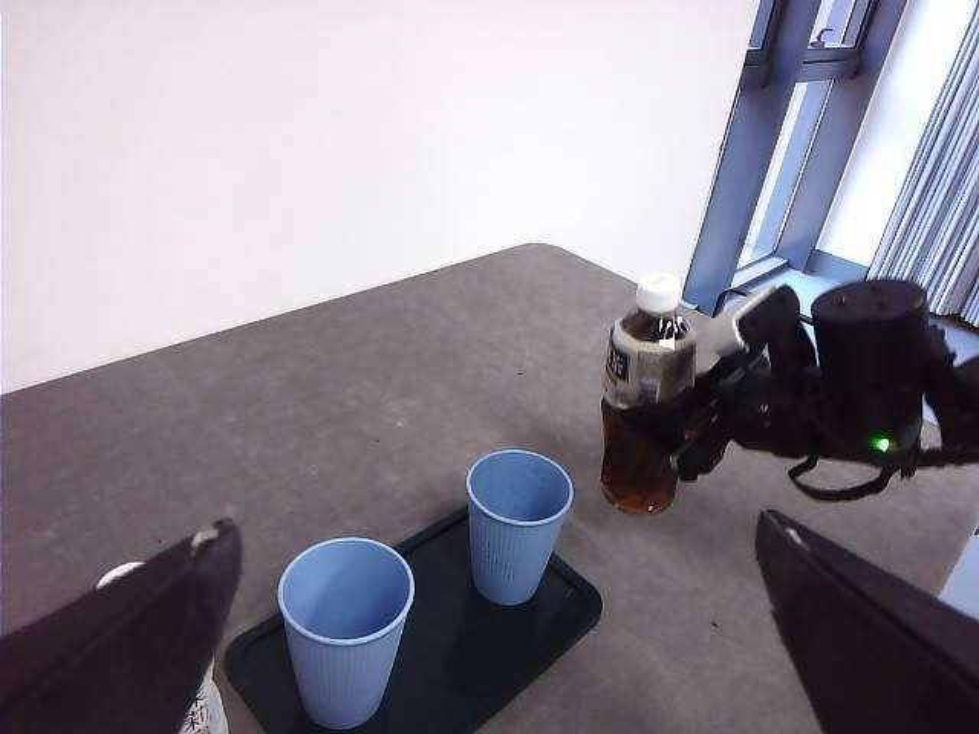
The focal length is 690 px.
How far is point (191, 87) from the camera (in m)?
0.72
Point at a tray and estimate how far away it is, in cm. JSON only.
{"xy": [470, 653], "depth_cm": 53.6}
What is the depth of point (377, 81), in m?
0.87
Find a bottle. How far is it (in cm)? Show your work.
Pixel: (650, 366)
Edges: (605, 388), (675, 396)
Apparent size = sqrt((675 - 605)^2 + (396 - 388)^2) = 70 px
Actual size: about 5.8 cm
Depth = focal length * actual size / apparent size = 690 * 5.8 / 70 = 57.2 cm
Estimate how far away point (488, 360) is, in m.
0.91
